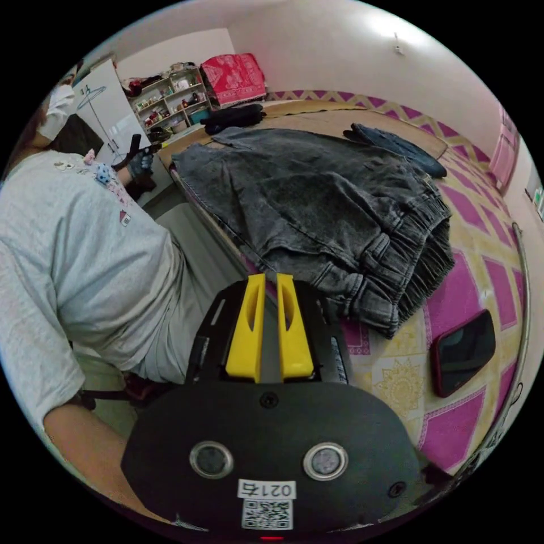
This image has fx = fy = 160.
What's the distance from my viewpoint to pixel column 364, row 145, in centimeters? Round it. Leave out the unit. 36
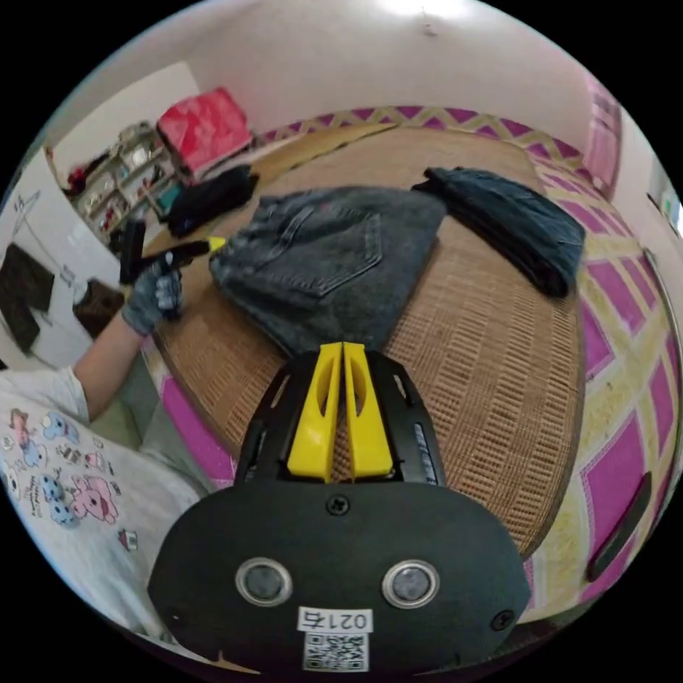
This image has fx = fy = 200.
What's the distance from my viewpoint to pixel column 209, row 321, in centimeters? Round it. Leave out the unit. 33
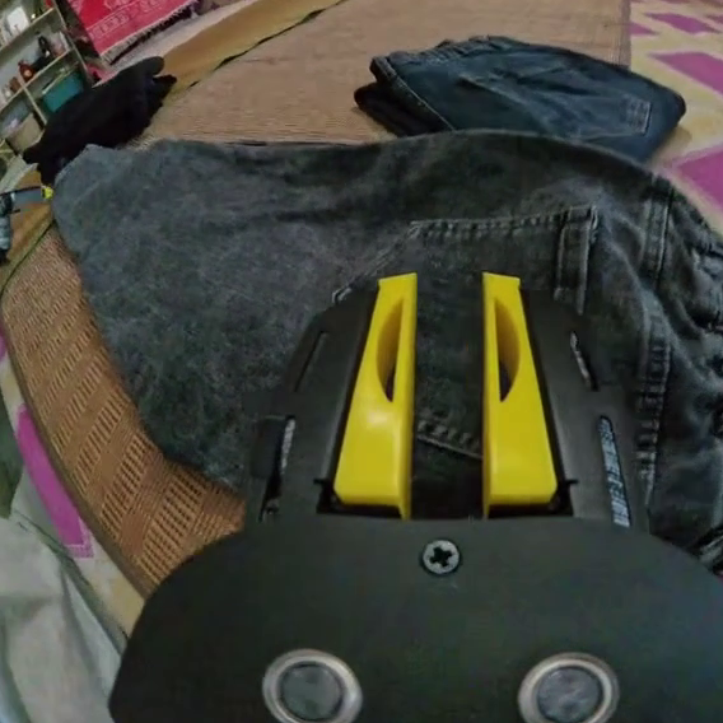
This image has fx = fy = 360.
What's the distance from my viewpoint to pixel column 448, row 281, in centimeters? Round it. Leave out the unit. 24
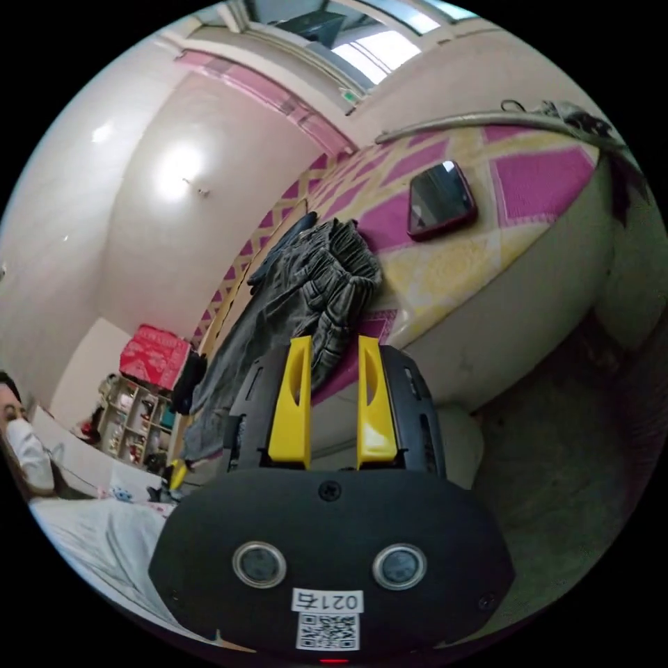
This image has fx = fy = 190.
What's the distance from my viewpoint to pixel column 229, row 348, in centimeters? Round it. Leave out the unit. 67
